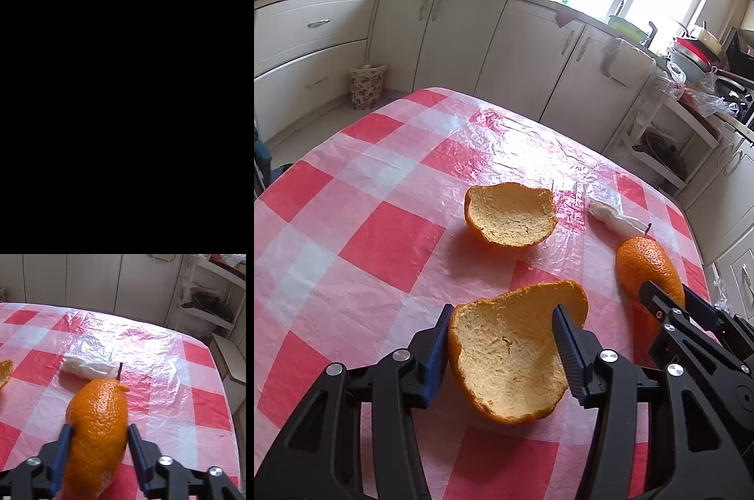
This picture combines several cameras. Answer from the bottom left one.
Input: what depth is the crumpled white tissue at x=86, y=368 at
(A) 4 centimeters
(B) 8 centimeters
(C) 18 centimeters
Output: C
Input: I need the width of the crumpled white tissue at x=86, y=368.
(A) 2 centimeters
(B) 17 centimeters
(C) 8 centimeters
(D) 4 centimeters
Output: A
